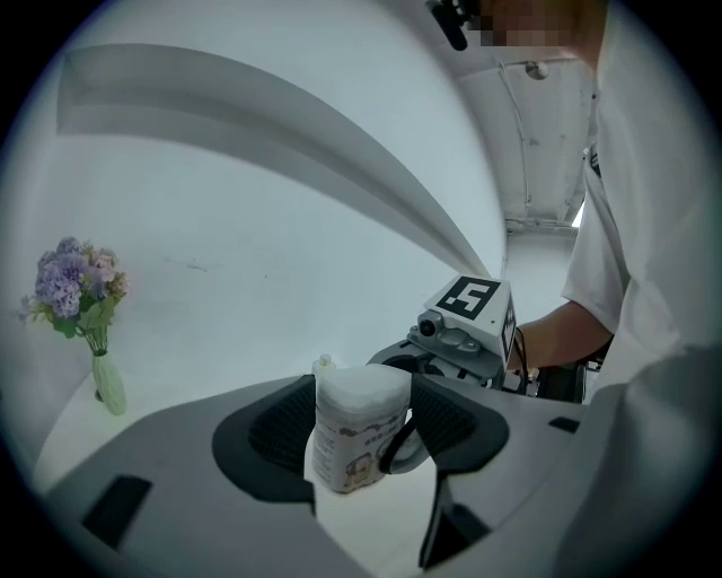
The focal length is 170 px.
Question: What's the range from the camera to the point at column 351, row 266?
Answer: 608mm

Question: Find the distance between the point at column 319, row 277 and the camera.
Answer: 528mm

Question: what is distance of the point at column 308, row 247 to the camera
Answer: 489mm

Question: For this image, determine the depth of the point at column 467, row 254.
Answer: 1332mm

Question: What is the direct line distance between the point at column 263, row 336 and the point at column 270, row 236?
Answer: 276mm

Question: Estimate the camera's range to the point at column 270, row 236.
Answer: 409mm

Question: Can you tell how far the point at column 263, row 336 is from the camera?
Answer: 428mm

